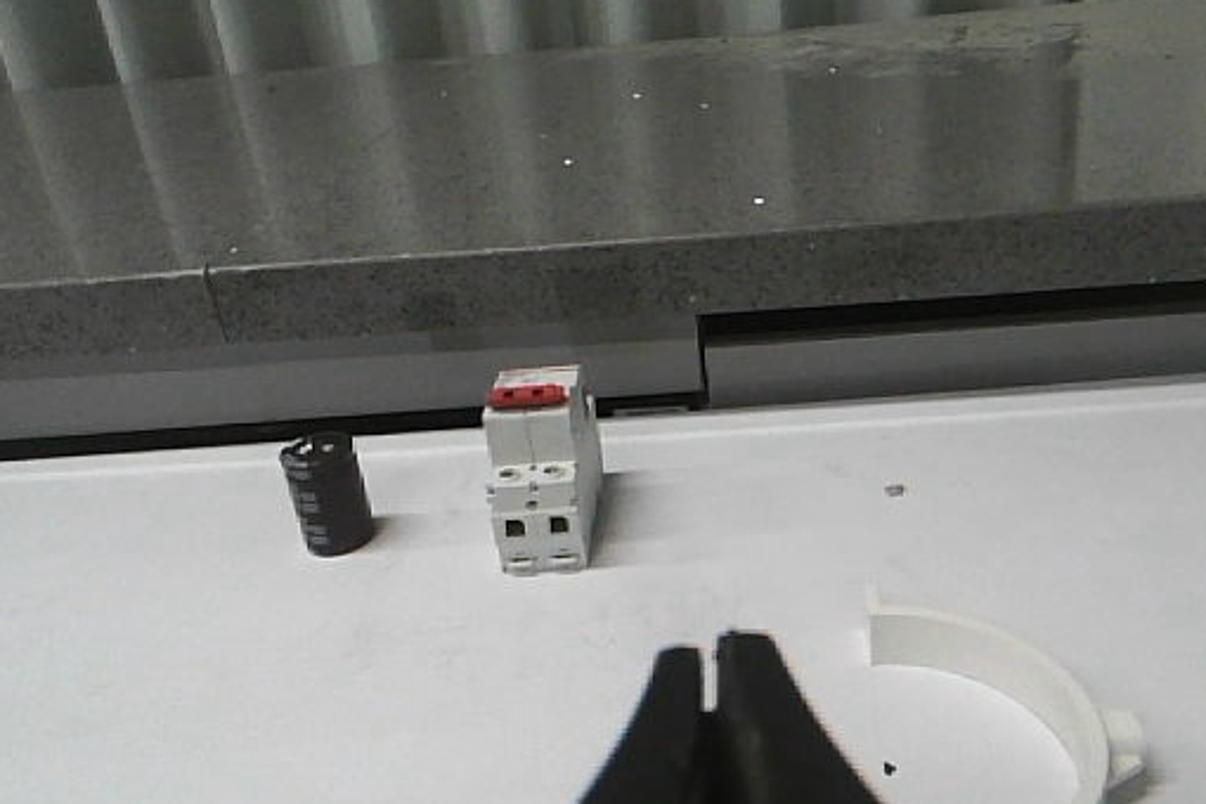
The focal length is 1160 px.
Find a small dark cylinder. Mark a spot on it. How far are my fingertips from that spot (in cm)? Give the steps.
Where the fingertips would meet: at (734, 732), depth: about 11.7 cm
Small dark cylinder: at (320, 464), depth: about 48.1 cm
Forward = object depth - fingertip depth = 48.1 - 11.7 = 36.4 cm
Right of the fingertips: about -16.1 cm
Down from the fingertips: about -1.0 cm
Straight-line distance = sqrt(forward^2 + right^2 + down^2) = sqrt(36.4^2 + (-16.1)^2 + (-1.0)^2) = 39.8 cm
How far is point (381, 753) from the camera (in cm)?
38.7
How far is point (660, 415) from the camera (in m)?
0.59
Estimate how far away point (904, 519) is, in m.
0.49
